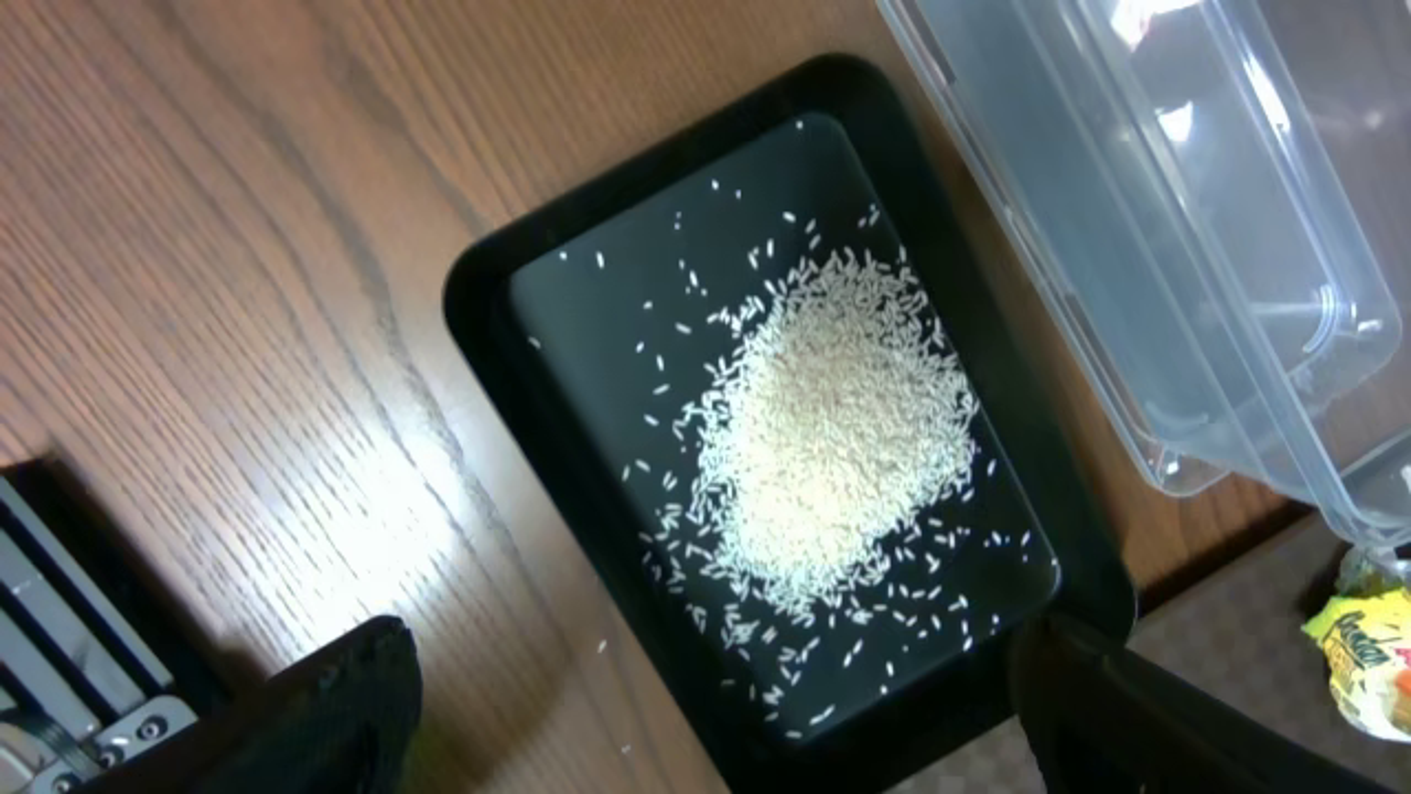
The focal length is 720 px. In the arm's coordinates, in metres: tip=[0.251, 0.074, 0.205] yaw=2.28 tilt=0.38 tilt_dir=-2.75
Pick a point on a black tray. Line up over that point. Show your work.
Black tray: pixel (810, 146)
Spot straight below the gripper: (647, 426)
Gap right in the image ≈ 0.068 m
Gap up in the image ≈ 0.119 m
Image right, in the arm's axes = (cos(yaw), sin(yaw)) = (cos(2.28), sin(2.28)) = (-0.651, 0.759)
Image up, in the arm's axes = (-sin(yaw), cos(yaw)) = (-0.759, -0.651)
Move = gap right × image right + gap up × image up = 0.068 × (-0.651, 0.759) + 0.119 × (-0.759, -0.651) = (-0.135, -0.026) m
Goal = tip + move = (0.251, 0.074) + (-0.135, -0.026) = (0.116, 0.048) m
Distance to move = √((-0.135)² + (-0.026)²) = 0.137 m
Lined up before the move (within 0.02 m)? 0.137 ≥ 0.02, so no
